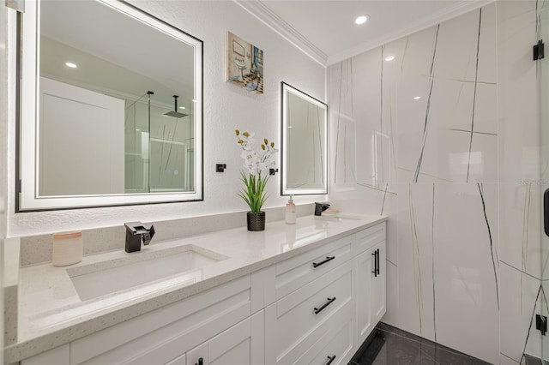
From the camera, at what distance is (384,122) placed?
83.0 inches

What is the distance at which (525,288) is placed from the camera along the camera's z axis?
4.97 feet

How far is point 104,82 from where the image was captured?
1.08 m

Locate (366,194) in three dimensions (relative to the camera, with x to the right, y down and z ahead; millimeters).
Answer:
(853, 115, 2213)

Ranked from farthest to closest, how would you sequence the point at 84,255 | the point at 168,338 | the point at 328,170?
the point at 328,170 > the point at 84,255 > the point at 168,338

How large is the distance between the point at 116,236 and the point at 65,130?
48 centimetres

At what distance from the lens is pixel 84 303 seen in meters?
0.58

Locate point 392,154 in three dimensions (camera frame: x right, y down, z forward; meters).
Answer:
(1.02, -0.24, 2.06)

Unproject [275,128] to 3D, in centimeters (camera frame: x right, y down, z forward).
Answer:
(1, -44, 198)

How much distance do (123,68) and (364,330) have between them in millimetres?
2132

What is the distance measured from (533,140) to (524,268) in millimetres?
806

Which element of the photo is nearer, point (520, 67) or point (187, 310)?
point (187, 310)

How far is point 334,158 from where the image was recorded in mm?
2494

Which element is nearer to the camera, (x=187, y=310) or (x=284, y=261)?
(x=187, y=310)

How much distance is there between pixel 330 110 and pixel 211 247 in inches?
77.8

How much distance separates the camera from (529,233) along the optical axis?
1502mm

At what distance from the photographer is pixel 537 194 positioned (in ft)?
4.85

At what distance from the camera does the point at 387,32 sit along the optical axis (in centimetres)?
206

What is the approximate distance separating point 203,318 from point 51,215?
2.46 feet

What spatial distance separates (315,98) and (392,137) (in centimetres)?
83

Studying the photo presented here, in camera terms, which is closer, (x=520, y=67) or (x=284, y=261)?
(x=284, y=261)

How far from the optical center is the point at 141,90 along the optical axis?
3.98 feet

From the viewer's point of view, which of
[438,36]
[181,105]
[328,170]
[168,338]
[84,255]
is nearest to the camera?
[168,338]
